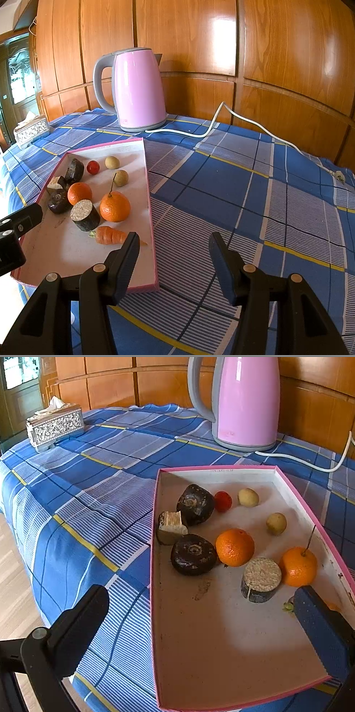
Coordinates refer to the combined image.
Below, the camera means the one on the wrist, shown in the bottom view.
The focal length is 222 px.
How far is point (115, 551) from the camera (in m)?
0.239
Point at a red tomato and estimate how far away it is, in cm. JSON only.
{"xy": [223, 500], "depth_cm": 27.9}
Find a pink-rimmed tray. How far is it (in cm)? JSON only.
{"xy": [238, 662], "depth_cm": 15.2}
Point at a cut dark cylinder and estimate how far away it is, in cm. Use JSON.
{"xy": [261, 579], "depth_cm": 18.4}
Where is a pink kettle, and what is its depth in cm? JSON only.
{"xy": [244, 392], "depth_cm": 36.0}
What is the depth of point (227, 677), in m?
0.142
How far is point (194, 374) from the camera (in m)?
0.352
